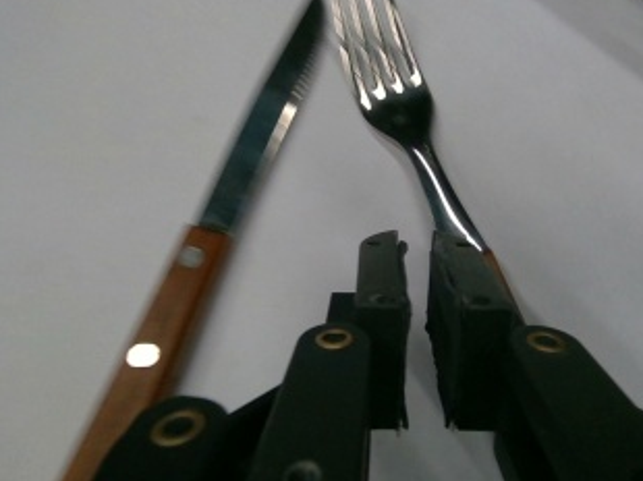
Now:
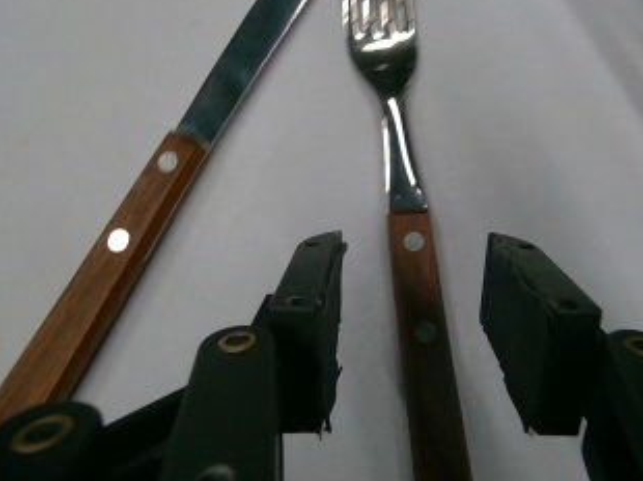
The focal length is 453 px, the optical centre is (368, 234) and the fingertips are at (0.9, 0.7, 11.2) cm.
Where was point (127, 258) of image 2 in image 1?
[160, 367]
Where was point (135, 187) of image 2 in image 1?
[158, 293]
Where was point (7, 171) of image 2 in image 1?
[15, 306]
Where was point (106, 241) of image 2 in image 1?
[127, 361]
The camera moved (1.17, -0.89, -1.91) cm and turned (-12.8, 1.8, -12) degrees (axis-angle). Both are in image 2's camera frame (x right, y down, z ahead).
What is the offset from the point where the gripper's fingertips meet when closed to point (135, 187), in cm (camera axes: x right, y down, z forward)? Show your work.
Match in image 1: (158, 293)
Lens distortion: small
Without the rotation = (158, 293) rotated by (12.8, -1.8, 12) degrees = (142, 145)
Shift in y = 145 - 187 = -42 px
Pixels from centre = 145 - 234 = -89 px
Depth = (focal length · move down - pixels from centre · move ahead) / shift = (453 · (-0.89) - (-89) · (-1.91)) / (-42) = (-403.17 - 169.99) / (-42) = -573.16 / (-42) = 13.6 cm
Right of the camera = (x - centre x) · depth / focal length = (135 - 368) · 13.6 / 453 = -7.0 cm
Down from the camera = (y - centre y) · depth / focal length = (187 - 234) · 13.6 / 453 = -1.4 cm
From the fingertips = (right, down, depth) - fingertips = (-7.0, -1.4, 13.6) - (0.9, 0.7, 11.2) = (-7.9, -2.1, 2.4) cm
Would the fingertips close on that exact spot? no
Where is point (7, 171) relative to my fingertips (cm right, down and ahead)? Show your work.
Match in image 1: (15, 306)
Lens distortion: small
Without the rotation = (15, 306) rotated by (12.8, -1.8, 12) degrees = (-8, 126)
Shift in y = 126 - 171 = -45 px
Pixels from centre = 126 - 234 = -108 px
Depth = (focal length · move down - pixels from centre · move ahead) / shift = (453 · (-0.89) - (-108) · (-1.91)) / (-45) = (-403.17 - 206.28) / (-45) = -609.45 / (-45) = 13.5 cm
Right of the camera = (x - centre x) · depth / focal length = (7 - 368) · 13.5 / 453 = -10.8 cm
Down from the camera = (y - centre y) · depth / focal length = (171 - 234) · 13.5 / 453 = -1.9 cm
From the fingertips = (right, down, depth) - fingertips = (-10.8, -1.9, 13.5) - (0.9, 0.7, 11.2) = (-11.7, -2.6, 2.3) cm
Would the fingertips close on that exact spot? no
